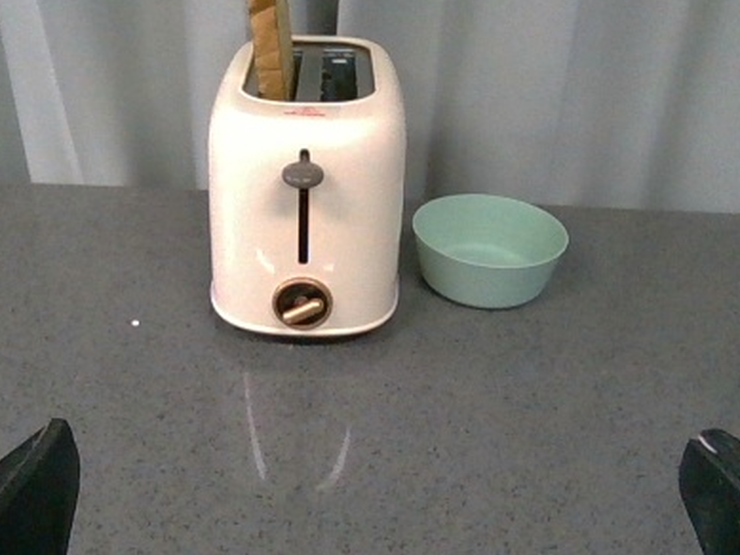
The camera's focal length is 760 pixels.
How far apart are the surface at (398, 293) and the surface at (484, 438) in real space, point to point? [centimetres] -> I get 17.1 cm.
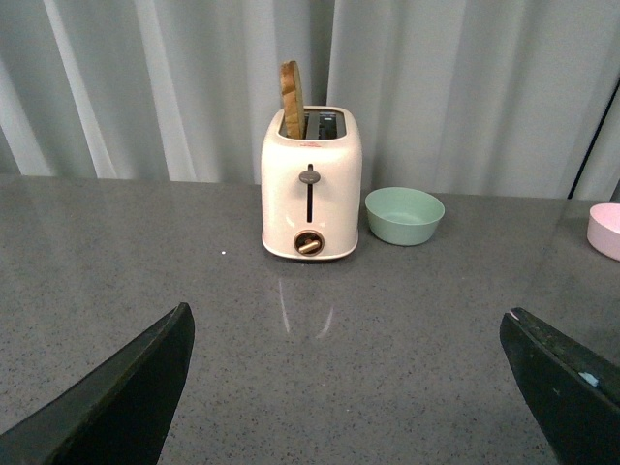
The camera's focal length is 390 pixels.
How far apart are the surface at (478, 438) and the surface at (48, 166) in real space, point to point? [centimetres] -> I get 84.9 cm.
